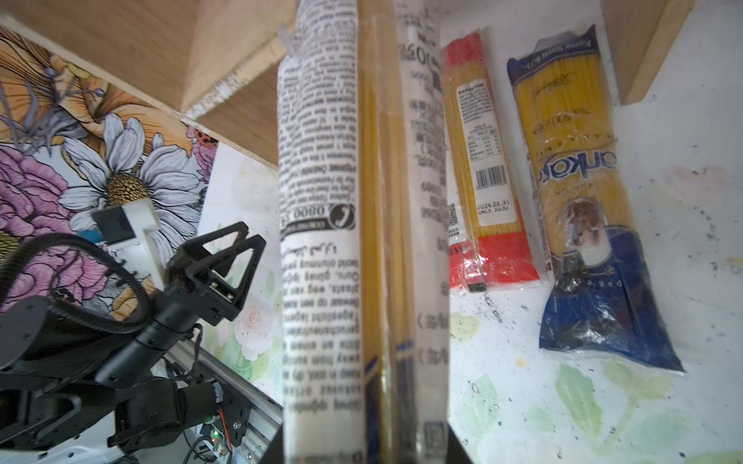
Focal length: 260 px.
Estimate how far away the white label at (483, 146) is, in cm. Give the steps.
Physical size ≈ 16.0 cm
Opposite edges: (471, 81), (498, 223)
Size in the image = √((498 − 471)² + (223 − 81)²) = 145 px
Depth = focal length × physical size / size in the image = 260 × 16.0 / 145 = 28.7 cm
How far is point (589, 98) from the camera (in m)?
0.24
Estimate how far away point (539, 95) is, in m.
0.26
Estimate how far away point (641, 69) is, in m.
0.21
